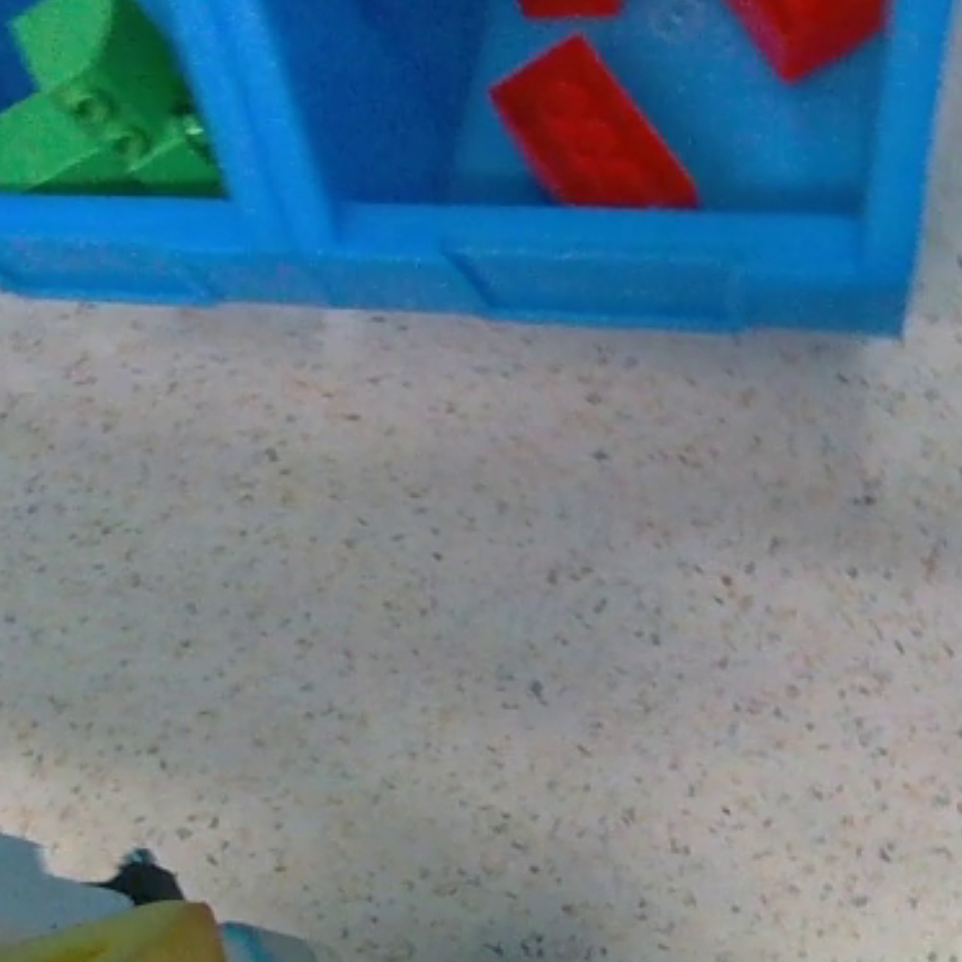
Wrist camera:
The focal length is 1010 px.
If the green lego located at [109, 127] should be pushed toward the red lego located at [586, 140], do the fingers go on its left or right side in the camera image? left
If the photo were rotated 180 degrees, which side of the red lego located at [586, 140] would the green lego located at [109, 127] be on, right or left? right
